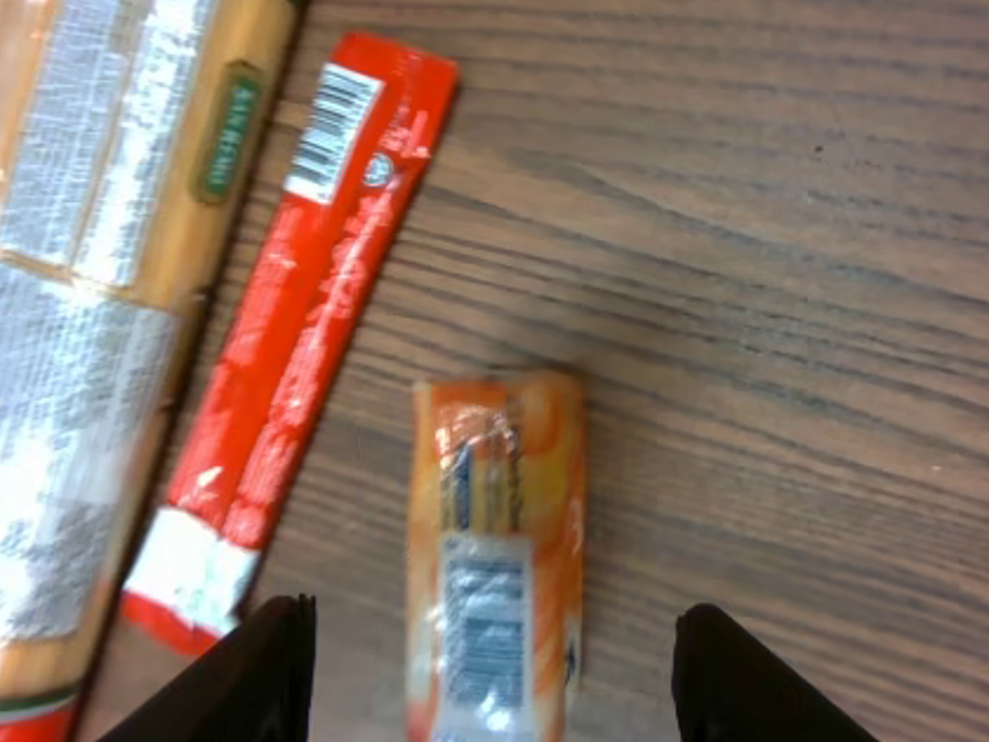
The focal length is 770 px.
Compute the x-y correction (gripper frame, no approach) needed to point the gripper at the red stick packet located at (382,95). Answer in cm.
2.8 cm to the left / 5.3 cm up

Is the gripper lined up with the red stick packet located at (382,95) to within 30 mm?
No

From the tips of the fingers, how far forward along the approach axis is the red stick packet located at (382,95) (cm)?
~11.6 cm

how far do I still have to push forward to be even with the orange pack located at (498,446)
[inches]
~1.5 in

